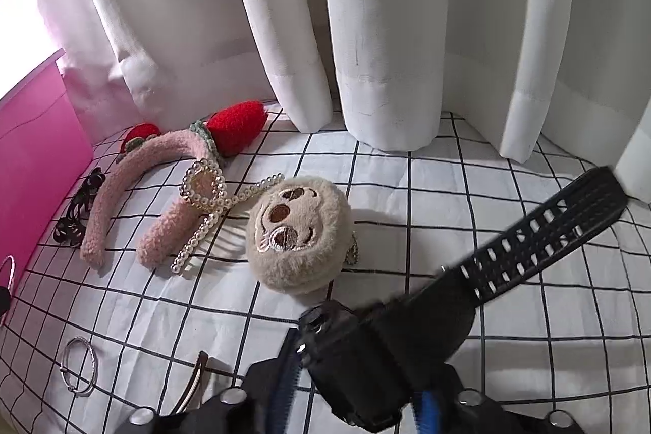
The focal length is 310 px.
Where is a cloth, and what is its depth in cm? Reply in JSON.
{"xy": [616, 337], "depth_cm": 15.5}
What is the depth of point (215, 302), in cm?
18.7
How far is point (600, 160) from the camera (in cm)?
24.2
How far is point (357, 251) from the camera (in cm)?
19.9
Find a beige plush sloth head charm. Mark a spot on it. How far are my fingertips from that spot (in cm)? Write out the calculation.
Where the fingertips would meet: pixel (357, 350), depth ≈ 12.9 cm
Beige plush sloth head charm: pixel (300, 239), depth ≈ 16.3 cm
Forward = object depth - fingertip depth = 16.3 - 12.9 = 3.4 cm
Right of the fingertips ≈ -3.0 cm
Down from the fingertips ≈ -4.9 cm
Distance = √(forward² + right² + down²) = √(3.4² + (-3.0)² + (-4.9)²) = 6.7 cm
